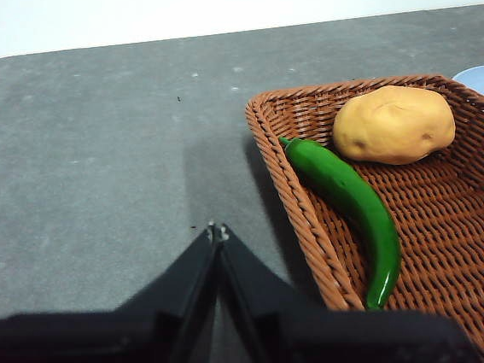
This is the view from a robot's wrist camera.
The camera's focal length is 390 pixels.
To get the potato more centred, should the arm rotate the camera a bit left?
No
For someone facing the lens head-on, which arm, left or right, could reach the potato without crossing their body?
Left
